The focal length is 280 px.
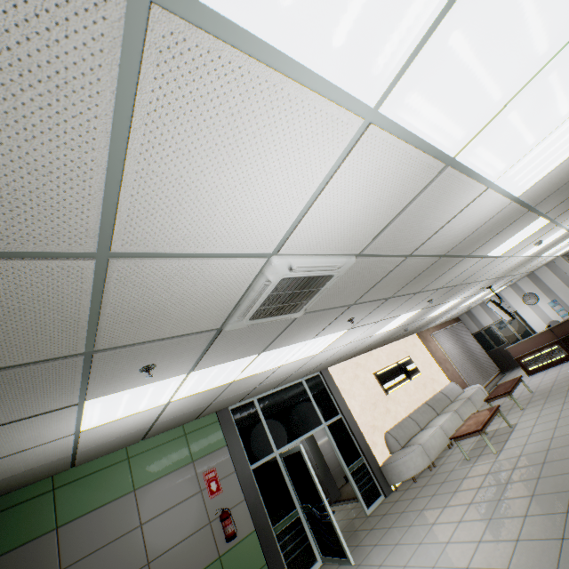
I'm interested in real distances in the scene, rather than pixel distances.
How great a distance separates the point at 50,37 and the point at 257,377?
4.93 m

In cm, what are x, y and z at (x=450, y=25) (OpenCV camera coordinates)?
(66, -104, 114)

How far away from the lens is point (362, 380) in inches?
348

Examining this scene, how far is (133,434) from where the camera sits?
4.45m

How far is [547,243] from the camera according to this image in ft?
24.3

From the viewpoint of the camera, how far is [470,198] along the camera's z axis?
2.69 meters

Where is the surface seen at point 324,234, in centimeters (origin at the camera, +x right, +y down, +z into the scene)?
(29, -36, 204)

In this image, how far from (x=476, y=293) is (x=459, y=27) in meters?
11.0

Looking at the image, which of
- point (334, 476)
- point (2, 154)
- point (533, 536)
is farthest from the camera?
point (334, 476)

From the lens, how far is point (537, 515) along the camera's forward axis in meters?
3.72

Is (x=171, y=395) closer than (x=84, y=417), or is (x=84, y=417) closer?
(x=84, y=417)

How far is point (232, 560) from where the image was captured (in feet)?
15.7

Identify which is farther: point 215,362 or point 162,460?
point 162,460

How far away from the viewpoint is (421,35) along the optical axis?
112 cm

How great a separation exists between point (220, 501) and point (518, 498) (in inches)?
190

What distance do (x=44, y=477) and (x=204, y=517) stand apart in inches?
102

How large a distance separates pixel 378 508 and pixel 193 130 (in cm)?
821

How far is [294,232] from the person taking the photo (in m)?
1.85

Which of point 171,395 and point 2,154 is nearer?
point 2,154

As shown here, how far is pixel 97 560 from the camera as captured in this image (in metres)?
4.04

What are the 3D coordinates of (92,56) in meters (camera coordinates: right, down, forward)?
(-0.51, -0.60, 0.75)

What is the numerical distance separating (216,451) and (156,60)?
6324 mm

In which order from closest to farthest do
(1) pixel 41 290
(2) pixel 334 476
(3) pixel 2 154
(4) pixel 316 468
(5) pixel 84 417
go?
(3) pixel 2 154 < (1) pixel 41 290 < (5) pixel 84 417 < (4) pixel 316 468 < (2) pixel 334 476
